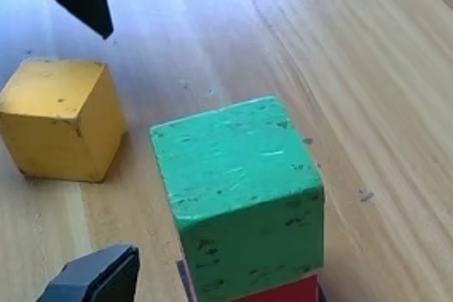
closest to lens, the green block at (238, 171) or the yellow block at (58, 115): The green block.
the green block at (238, 171) grip opening: 4 cm.
the green block at (238, 171) size along longest axis: 6 cm.
